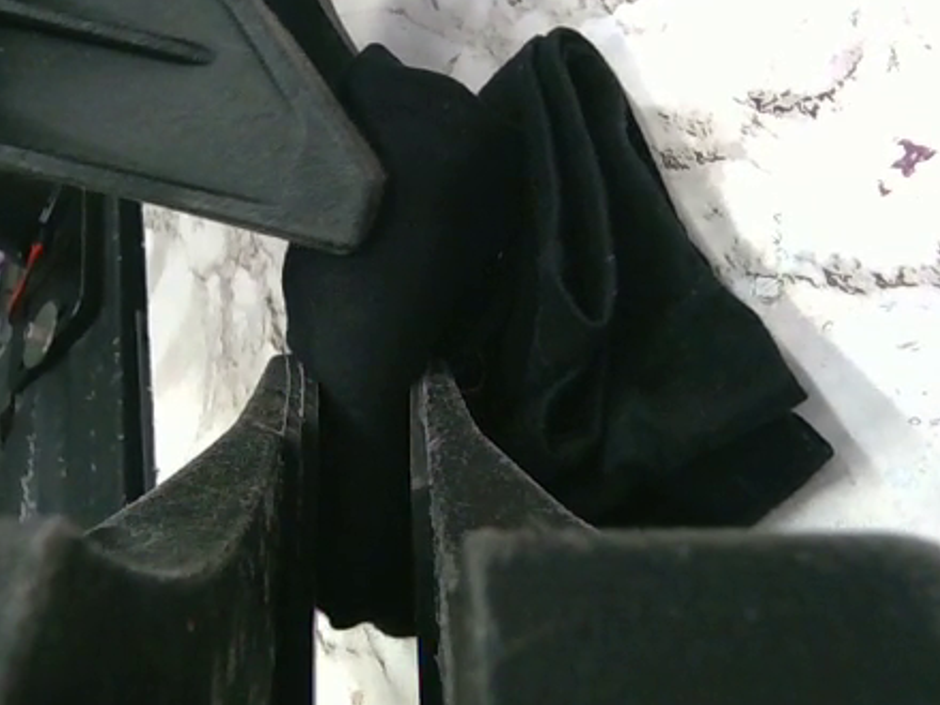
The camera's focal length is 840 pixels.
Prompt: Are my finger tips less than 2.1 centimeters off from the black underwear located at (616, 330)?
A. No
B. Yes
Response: A

